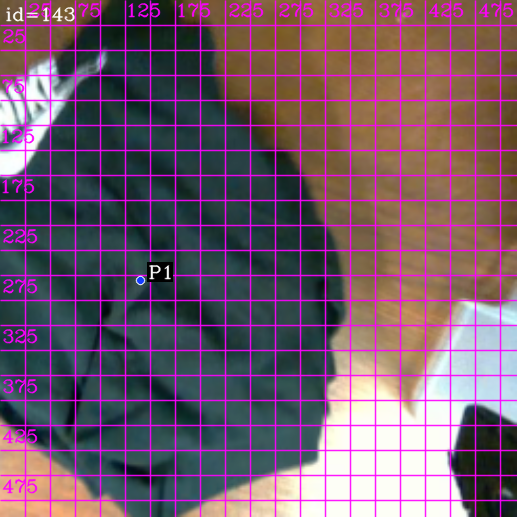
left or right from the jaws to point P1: Left
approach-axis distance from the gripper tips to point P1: 8.2 centimetres
